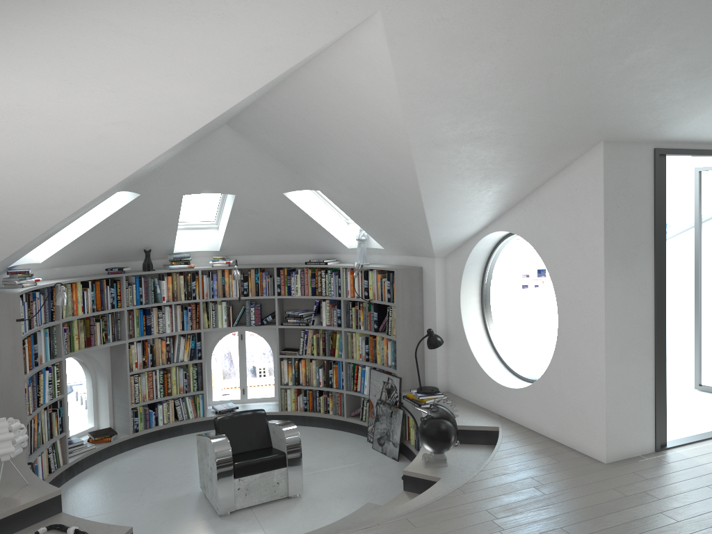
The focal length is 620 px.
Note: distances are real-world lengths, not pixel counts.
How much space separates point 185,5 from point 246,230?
513 cm

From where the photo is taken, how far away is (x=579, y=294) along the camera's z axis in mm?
4883

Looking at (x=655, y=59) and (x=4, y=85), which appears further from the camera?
(x=655, y=59)

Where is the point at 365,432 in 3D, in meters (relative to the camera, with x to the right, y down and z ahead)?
(0.11, 2.21, 7.38)

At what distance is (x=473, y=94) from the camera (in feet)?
12.0

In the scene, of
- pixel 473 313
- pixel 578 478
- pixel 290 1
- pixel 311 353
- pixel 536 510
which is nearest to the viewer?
pixel 290 1

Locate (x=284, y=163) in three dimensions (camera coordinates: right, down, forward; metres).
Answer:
(-0.71, -0.85, 6.16)

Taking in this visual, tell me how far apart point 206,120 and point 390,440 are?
14.9 feet

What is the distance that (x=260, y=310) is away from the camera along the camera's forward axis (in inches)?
310

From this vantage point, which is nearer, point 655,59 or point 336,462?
point 655,59

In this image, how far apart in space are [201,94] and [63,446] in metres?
4.78

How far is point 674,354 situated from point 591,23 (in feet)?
19.4

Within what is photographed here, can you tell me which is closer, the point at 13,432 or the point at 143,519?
the point at 13,432

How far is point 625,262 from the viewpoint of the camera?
15.5 ft

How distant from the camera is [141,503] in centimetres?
579

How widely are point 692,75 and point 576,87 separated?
0.80 m

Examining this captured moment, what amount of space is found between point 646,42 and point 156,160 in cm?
310

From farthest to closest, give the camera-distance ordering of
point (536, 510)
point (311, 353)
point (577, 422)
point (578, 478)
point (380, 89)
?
point (311, 353) > point (577, 422) > point (578, 478) > point (536, 510) > point (380, 89)

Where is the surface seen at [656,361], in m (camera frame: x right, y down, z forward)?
(2.37, 0.89, 4.88)

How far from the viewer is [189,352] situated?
302 inches

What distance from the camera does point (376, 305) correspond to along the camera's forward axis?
719cm

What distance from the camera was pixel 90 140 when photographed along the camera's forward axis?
132 inches

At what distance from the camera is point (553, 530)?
3.73 metres
